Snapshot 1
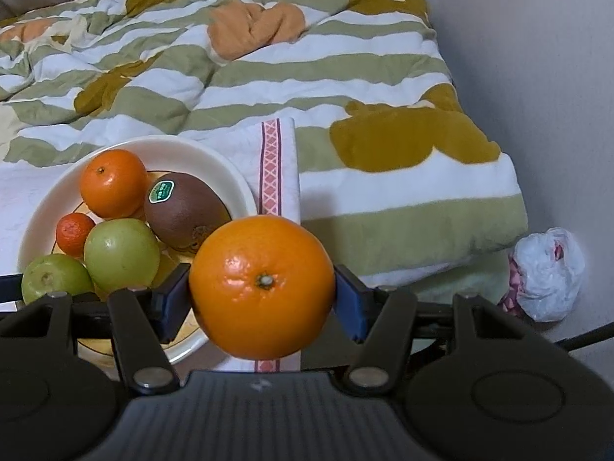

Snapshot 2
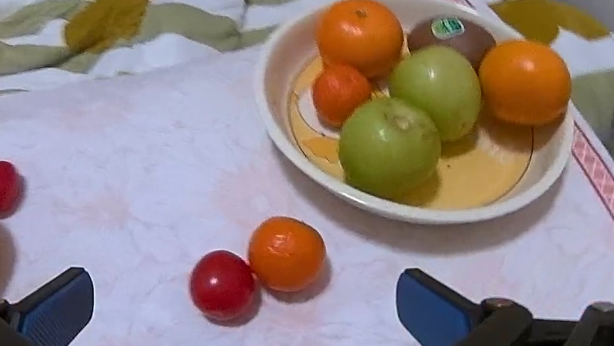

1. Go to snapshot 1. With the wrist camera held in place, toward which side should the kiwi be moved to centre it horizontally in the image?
Right.
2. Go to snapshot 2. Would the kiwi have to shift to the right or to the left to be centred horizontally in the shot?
Left.
